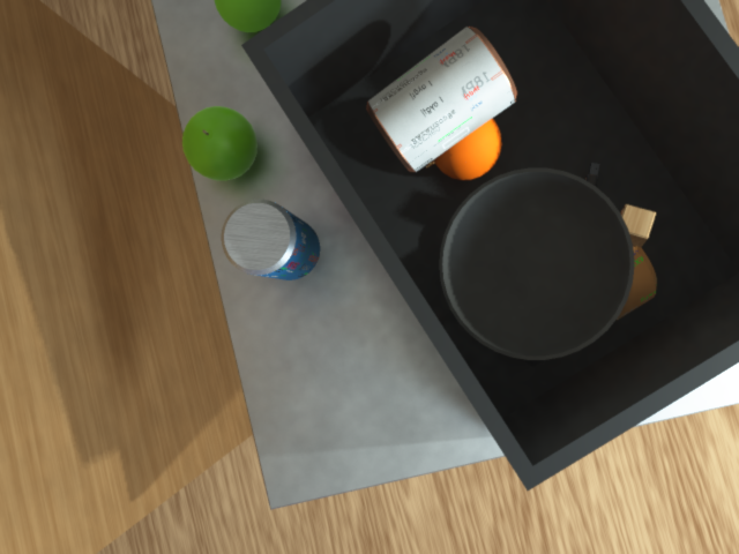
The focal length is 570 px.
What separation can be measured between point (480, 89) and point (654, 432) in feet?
3.65

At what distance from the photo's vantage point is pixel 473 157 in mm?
527

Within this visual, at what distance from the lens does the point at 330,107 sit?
60.8 cm

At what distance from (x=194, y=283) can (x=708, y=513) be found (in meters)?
1.22

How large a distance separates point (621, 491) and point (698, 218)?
93.0cm

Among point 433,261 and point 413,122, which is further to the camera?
point 433,261

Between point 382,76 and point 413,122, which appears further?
point 382,76

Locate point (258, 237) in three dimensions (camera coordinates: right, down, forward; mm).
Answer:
(-95, -34, 487)

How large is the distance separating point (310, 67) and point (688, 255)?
41.0cm

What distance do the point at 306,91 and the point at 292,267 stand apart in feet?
0.57

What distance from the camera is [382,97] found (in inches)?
18.72

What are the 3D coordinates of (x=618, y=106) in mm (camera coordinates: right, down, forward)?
(253, -173, 579)

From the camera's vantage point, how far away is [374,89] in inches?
23.80

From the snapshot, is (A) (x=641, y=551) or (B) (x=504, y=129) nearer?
(B) (x=504, y=129)

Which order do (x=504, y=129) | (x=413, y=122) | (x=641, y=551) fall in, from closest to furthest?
(x=413, y=122)
(x=504, y=129)
(x=641, y=551)

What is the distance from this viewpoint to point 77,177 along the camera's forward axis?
79.6cm

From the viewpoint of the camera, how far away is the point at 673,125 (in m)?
0.52

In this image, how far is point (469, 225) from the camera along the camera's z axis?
494 millimetres

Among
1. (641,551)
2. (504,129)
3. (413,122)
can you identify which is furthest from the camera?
(641,551)

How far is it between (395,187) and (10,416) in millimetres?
449

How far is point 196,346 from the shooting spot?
104.4 centimetres

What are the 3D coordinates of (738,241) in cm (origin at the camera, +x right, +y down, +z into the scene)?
(34.4, -3.3, 53.1)

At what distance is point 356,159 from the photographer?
0.60 metres
